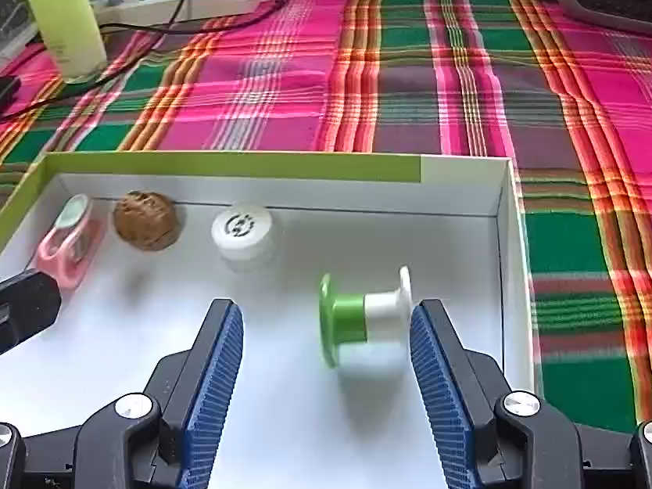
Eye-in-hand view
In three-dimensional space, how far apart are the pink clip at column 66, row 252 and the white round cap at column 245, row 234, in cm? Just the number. 9.0
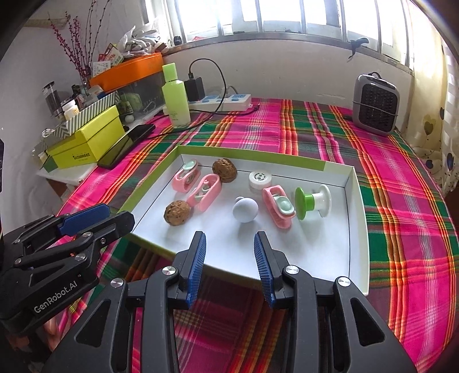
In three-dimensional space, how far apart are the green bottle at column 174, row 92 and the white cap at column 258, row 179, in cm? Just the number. 27.7
